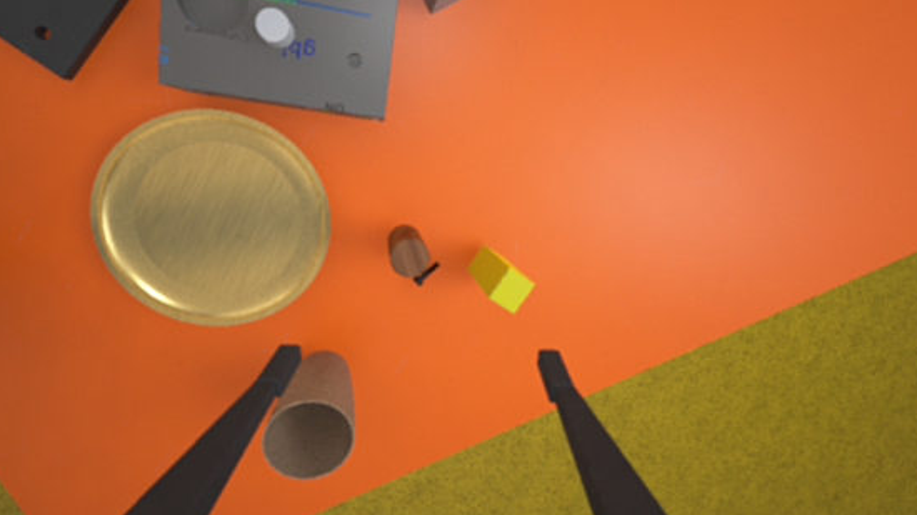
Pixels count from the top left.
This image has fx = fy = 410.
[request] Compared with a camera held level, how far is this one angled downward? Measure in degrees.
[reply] 70
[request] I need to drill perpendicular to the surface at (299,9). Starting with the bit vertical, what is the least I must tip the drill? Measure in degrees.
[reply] 0
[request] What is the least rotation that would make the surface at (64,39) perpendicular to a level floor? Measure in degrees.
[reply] 90
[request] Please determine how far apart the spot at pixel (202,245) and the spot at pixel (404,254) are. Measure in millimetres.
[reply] 143
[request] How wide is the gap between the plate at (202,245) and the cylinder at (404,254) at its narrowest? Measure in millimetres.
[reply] 41
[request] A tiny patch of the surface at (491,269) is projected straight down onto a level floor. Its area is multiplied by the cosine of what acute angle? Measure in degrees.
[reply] 90
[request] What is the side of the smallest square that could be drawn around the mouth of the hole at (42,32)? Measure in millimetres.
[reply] 8
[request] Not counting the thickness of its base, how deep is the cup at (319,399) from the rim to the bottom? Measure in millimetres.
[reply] 71
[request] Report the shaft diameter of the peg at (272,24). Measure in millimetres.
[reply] 17
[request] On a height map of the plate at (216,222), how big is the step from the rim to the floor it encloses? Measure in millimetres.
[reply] 8
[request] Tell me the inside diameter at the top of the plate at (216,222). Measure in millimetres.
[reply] 139
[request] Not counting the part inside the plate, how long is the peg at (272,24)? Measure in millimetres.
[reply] 15
